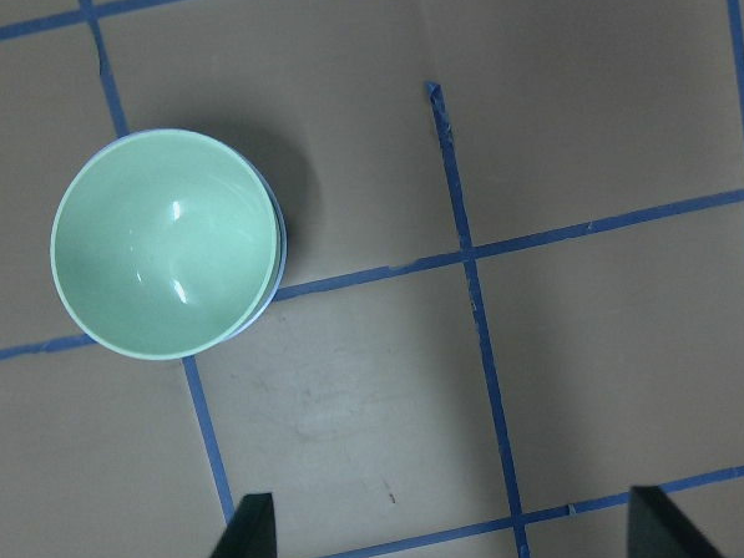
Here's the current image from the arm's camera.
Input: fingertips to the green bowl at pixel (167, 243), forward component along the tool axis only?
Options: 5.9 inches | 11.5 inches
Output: 11.5 inches
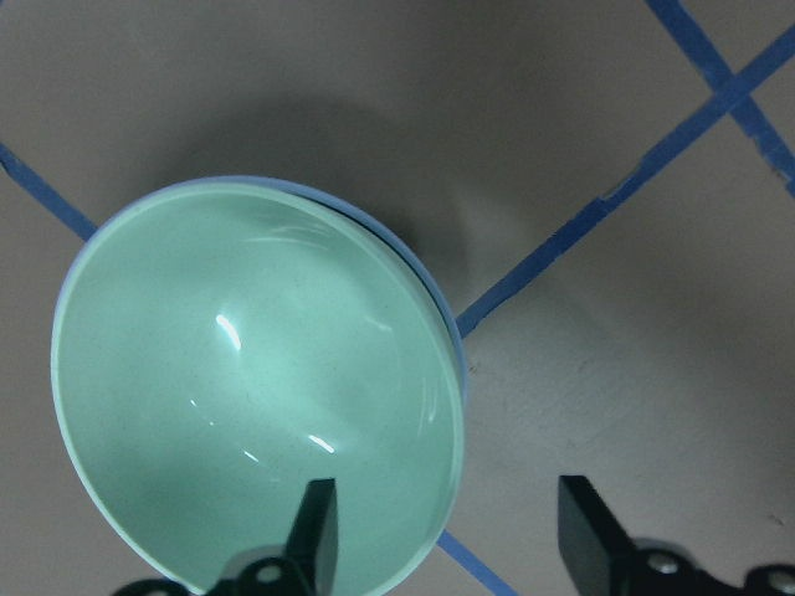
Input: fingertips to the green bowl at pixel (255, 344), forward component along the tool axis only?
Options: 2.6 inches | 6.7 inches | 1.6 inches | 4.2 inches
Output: 4.2 inches
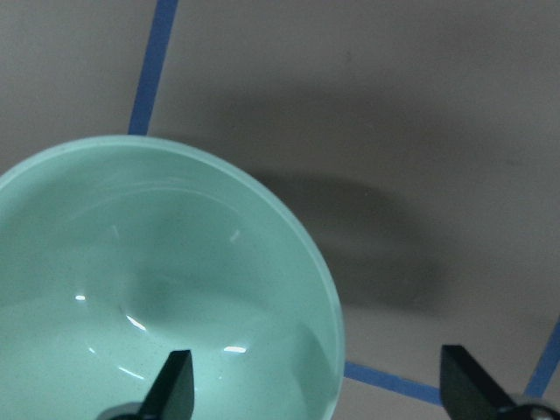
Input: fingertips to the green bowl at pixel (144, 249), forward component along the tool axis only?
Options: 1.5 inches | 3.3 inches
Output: 1.5 inches
